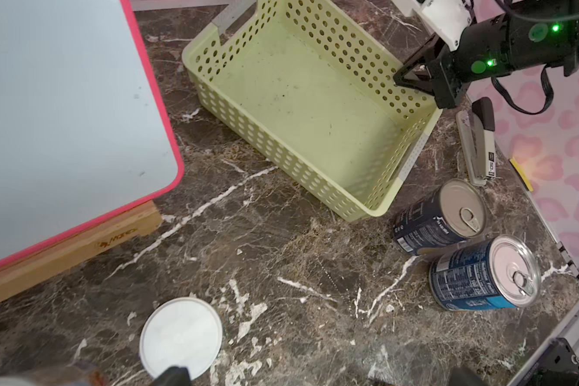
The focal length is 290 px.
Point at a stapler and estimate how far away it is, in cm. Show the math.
Pixel: (477, 142)
Opposite edges: (474, 101), (481, 186)
Size in the image = √((481 − 474)² + (186 − 101)²) = 85 px
True size ≈ 15.2 cm
Distance from the camera = focal length × true size / size in the image = 290 × 15.2 / 85 = 51.9 cm
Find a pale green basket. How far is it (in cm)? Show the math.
Pixel: (307, 92)
Opposite edges: (263, 155), (367, 33)
Size in the image = √((367 − 263)² + (155 − 33)²) = 160 px
True size ≈ 23.7 cm
Distance from the camera = focal length × true size / size in the image = 290 × 23.7 / 160 = 43.0 cm
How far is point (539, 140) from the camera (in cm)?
63.0
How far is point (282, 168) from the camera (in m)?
0.409
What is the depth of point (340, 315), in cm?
38.6
